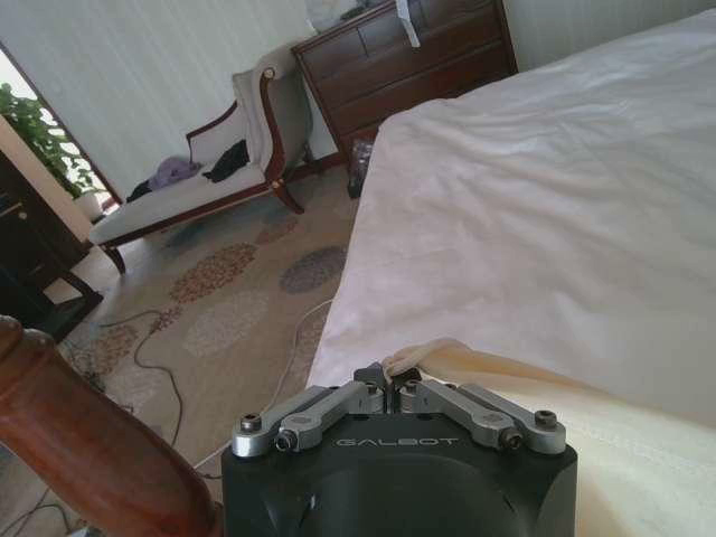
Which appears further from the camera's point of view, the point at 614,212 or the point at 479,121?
the point at 479,121

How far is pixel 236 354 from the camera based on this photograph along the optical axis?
5.971 ft

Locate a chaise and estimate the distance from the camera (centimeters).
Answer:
[191, 185], 300.7 centimeters

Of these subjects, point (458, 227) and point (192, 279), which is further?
point (192, 279)

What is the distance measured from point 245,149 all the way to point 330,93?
67.4 cm

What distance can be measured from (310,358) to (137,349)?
3.724ft

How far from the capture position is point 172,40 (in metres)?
3.085

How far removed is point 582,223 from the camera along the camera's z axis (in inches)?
21.67

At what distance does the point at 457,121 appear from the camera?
1069mm

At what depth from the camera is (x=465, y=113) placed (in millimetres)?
1102

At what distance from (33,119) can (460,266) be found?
5.489 m

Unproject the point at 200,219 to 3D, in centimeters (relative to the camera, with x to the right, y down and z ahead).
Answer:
(-134.1, -46.2, 369.2)

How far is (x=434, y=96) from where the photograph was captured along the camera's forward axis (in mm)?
2602

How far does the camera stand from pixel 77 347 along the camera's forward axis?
2.559 m

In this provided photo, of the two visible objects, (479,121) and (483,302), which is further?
(479,121)

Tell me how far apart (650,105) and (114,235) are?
130.72 inches

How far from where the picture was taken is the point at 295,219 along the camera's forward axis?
280.9cm

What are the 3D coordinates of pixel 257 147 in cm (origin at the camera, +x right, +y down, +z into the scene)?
(-63.3, -78.8, 271.3)
